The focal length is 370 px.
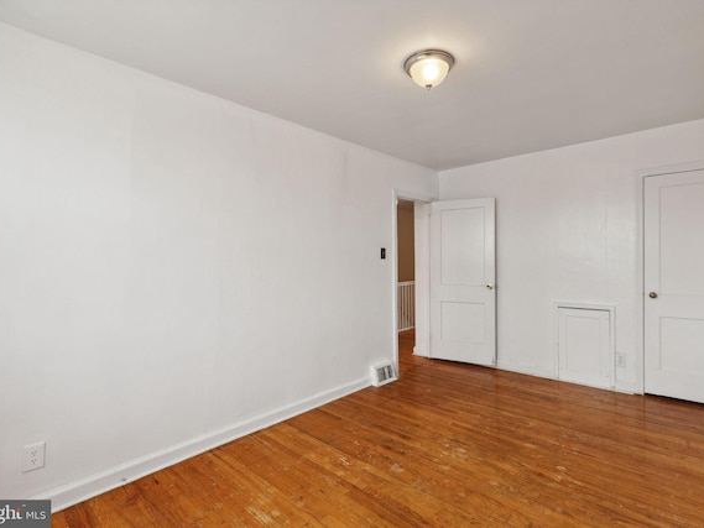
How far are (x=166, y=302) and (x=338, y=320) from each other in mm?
1578

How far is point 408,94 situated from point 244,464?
2.73 m

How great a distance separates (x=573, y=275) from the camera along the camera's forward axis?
12.6 feet

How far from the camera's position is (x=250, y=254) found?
2.89 meters

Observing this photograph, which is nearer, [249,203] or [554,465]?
[554,465]

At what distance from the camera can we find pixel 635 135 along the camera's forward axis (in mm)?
3451

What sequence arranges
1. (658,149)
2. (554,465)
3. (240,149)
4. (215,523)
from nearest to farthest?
(215,523)
(554,465)
(240,149)
(658,149)

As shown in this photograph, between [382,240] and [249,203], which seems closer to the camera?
[249,203]

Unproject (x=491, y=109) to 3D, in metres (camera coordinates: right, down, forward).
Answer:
(1.10, -1.21, 2.89)

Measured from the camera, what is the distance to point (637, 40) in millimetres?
1965

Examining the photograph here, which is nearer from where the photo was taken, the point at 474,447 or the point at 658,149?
the point at 474,447

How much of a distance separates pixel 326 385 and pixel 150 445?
1.48 metres

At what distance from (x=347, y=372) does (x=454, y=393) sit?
3.49 feet

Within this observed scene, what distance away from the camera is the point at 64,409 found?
2.07 m

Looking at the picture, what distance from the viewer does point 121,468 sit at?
88.2 inches

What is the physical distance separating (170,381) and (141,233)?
0.97 metres

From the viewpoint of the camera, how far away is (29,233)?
196cm

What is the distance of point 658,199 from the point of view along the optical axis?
335 cm

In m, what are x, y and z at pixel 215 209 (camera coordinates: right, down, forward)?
(-0.97, -0.39, 2.69)

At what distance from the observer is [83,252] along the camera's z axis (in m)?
2.13

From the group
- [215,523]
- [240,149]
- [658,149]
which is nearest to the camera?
[215,523]

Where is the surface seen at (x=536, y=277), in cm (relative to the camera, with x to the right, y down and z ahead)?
(205, 15, 409)

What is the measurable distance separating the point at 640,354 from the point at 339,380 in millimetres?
2842
